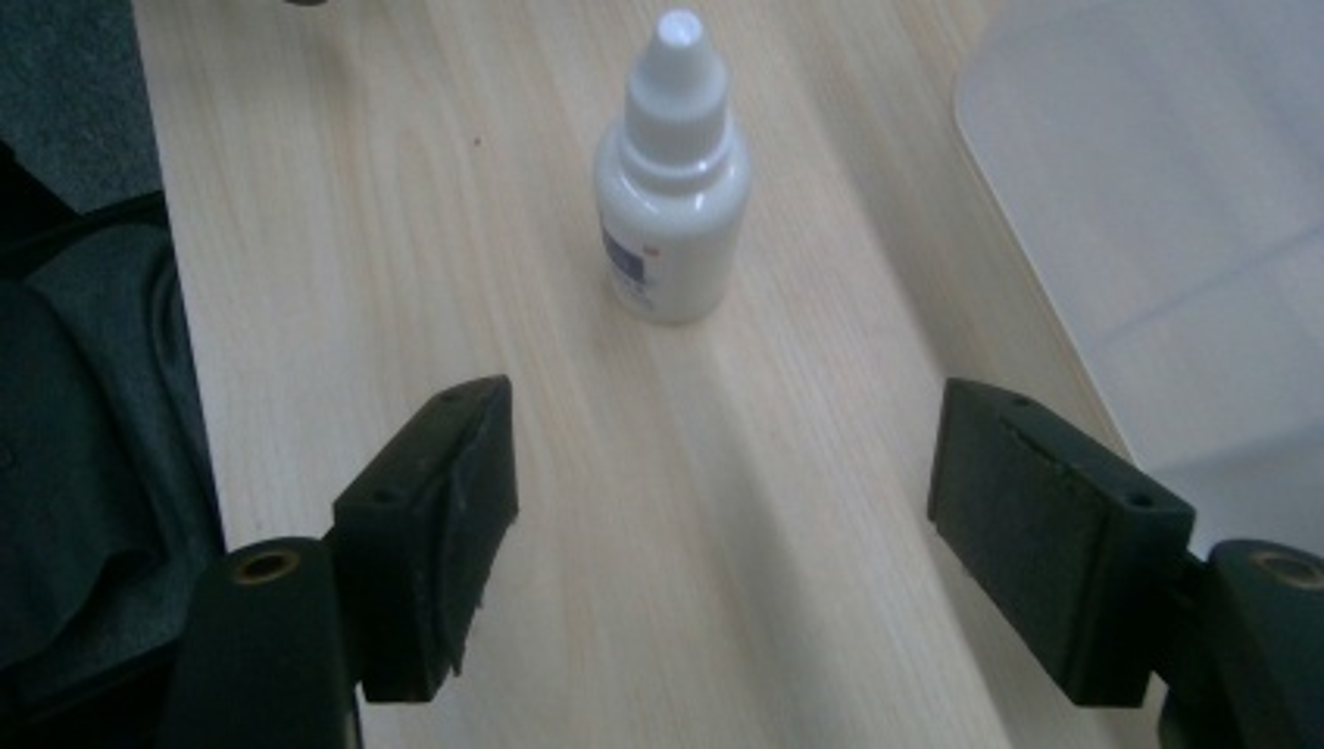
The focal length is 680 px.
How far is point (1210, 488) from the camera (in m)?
0.17
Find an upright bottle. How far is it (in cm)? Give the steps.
Location: (672, 179)
Endpoints: (594, 166), (747, 166)
Span in pixels = 747 − 594 = 153 px
True span ≈ 3.0 cm
Depth = focal length × true span / span in pixels = 680 × 3.0 / 153 = 13.3 cm
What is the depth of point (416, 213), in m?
0.18
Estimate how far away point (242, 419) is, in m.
0.17
